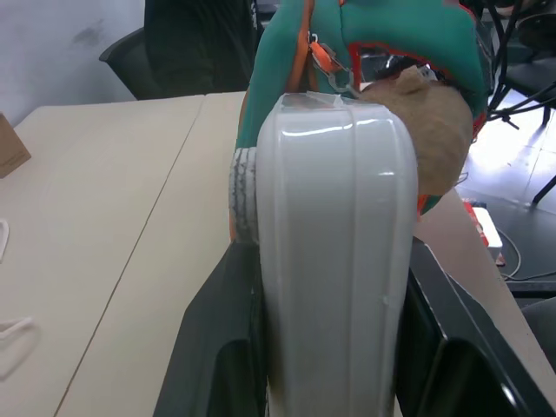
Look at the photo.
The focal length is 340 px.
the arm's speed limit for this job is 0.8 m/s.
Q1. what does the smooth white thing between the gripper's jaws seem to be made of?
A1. it looks like it's made of plastic.

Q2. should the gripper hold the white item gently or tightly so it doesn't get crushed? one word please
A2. gently

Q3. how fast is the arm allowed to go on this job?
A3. it can go up to 0.8 m/s.

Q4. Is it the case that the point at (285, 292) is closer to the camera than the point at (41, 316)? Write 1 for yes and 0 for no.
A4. 1

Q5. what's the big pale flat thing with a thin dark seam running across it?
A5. that looks like a table top.

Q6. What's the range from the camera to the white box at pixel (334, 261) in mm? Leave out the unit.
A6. 59

